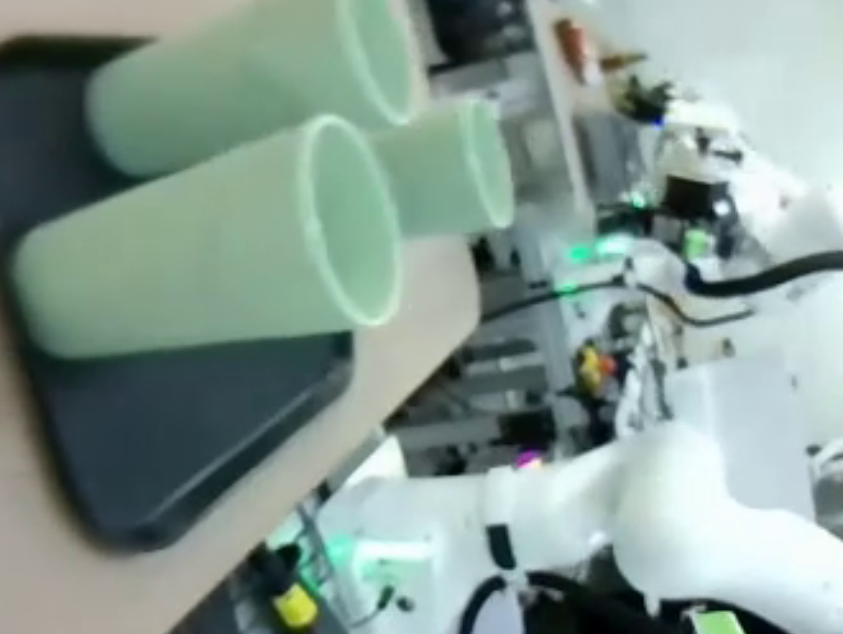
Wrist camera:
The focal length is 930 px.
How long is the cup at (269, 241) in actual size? 177 mm
